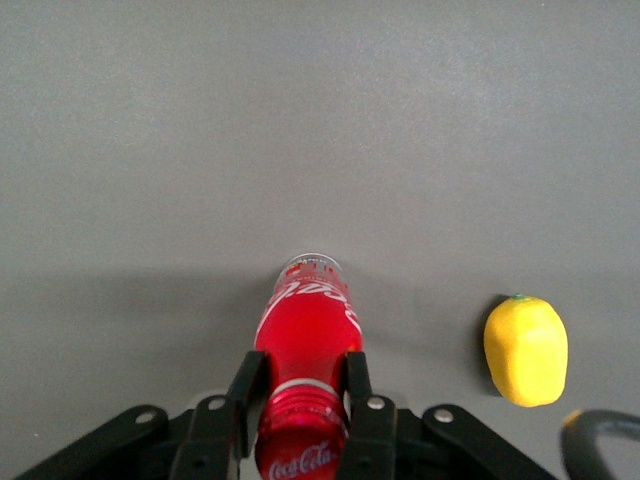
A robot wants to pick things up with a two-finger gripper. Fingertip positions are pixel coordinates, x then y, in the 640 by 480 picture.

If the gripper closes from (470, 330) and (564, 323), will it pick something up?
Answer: Yes

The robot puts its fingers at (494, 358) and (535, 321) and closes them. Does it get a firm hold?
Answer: No

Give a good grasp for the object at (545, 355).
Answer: [[474, 374], [556, 305]]

